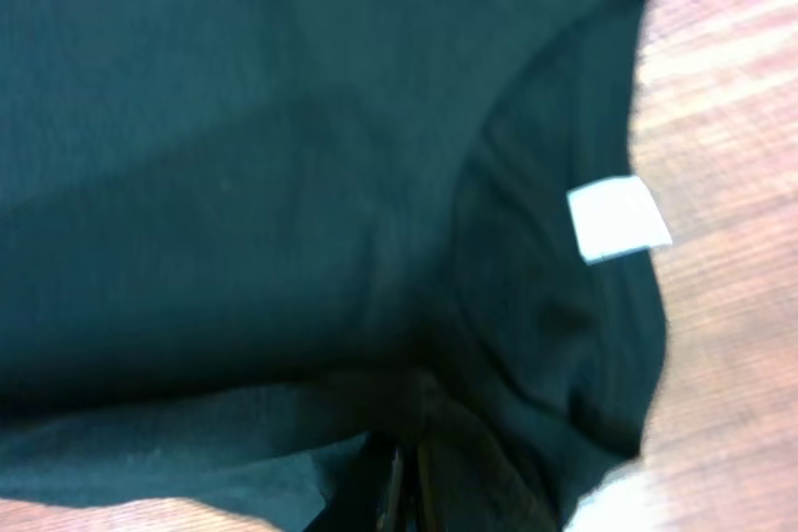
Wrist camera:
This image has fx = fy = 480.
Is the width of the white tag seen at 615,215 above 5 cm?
No.
